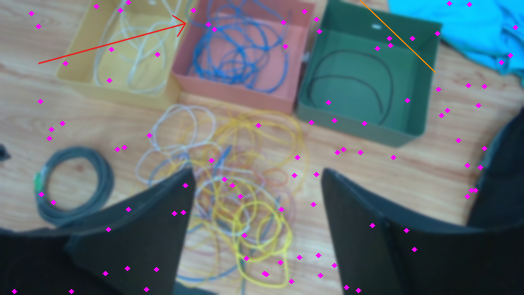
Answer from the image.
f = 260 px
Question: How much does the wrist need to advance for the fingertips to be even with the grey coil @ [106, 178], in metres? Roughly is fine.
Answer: 0.14 m

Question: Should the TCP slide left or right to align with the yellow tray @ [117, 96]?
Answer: left

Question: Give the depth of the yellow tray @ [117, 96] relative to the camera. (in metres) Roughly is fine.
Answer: 0.43 m

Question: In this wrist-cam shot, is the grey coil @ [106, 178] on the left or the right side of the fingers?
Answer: left

